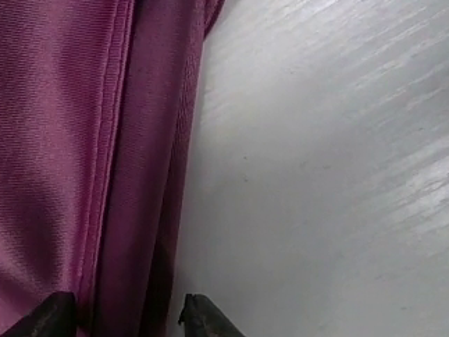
- In gripper-forward terms, how far away is the cloth located at [36, 28] from the tips?
- It's 1.8 in.
- My fingers vs the cloth located at [36, 28]: how far apart, left to right?
- 0.9 in to the left, more or less.
